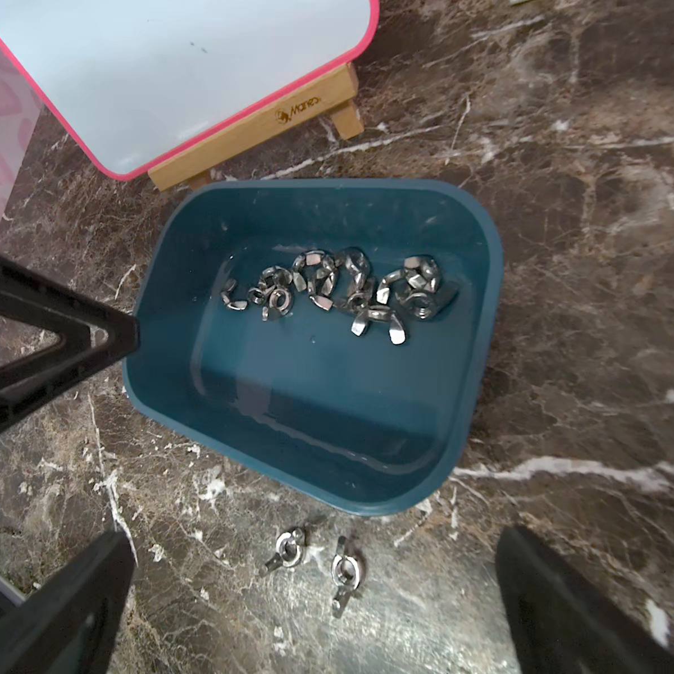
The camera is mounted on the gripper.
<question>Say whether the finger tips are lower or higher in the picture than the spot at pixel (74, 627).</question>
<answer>Higher.</answer>
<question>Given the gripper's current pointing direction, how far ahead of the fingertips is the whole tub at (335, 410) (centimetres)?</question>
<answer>~15.0 cm.</answer>
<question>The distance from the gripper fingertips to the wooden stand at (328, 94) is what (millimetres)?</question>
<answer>~275 mm.</answer>
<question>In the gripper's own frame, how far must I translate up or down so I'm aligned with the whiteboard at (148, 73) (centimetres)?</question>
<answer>12.9 cm up.</answer>
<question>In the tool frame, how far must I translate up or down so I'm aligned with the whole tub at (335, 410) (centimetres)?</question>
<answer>7.0 cm down.</answer>
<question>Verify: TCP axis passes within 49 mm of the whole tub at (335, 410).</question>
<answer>No.</answer>
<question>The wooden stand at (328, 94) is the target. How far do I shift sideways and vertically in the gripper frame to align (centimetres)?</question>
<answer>1.3 cm to the right, then 11.3 cm up.</answer>
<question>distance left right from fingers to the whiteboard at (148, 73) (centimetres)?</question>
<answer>12.7 cm to the left.</answer>
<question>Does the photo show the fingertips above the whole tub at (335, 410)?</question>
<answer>No.</answer>
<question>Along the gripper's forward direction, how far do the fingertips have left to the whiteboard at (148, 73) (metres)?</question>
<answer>~0.287 m.</answer>
